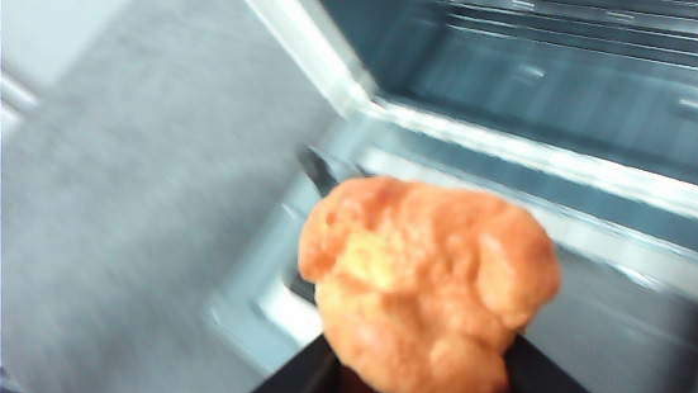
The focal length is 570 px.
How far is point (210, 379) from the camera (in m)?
0.38
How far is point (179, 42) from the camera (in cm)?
62.7
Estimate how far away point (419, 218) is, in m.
0.10
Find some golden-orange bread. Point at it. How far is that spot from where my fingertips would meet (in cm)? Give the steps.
Where the fingertips would meet: pixel (420, 338), depth: about 12.3 cm
Golden-orange bread: pixel (428, 275), depth: about 9.8 cm
Ahead = object depth - fingertip depth = 9.8 - 12.3 = -2.5 cm
Right of the fingertips: about 0.1 cm
Down from the fingertips: about -1.7 cm
Total distance = sqrt(ahead^2 + right^2 + down^2) = sqrt((-2.5)^2 + 0.1^2 + (-1.7)^2) = 3.0 cm
